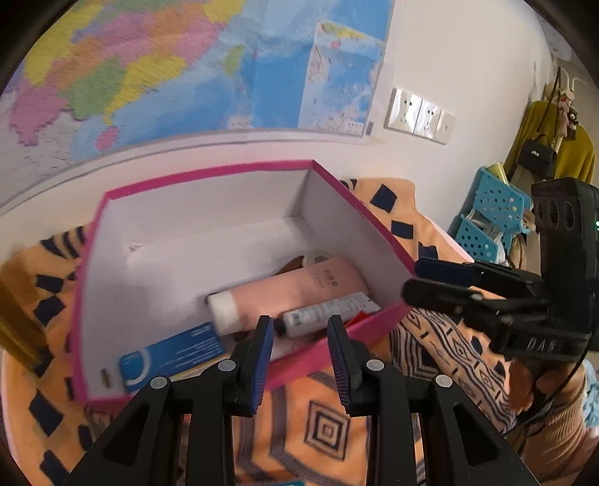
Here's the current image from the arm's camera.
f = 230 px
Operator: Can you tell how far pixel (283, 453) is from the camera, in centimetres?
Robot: approximately 15.1 centimetres
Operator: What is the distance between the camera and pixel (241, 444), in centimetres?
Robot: approximately 15.2 centimetres
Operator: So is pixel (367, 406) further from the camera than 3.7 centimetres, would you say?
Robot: yes
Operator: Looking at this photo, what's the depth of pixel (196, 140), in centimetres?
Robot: approximately 24.9 centimetres
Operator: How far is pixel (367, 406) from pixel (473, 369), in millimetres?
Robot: approximately 280 millimetres
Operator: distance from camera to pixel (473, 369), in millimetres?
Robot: approximately 220 millimetres
